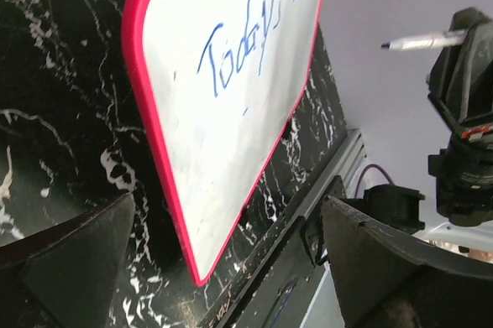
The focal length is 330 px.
The estimated depth of the marker from the camera is 8.6 inches.
From the end effector fingertips to the whiteboard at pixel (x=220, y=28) it is 3.7 inches.
The off-center distance of the marker from the gripper centerline is 5.6 inches to the right.
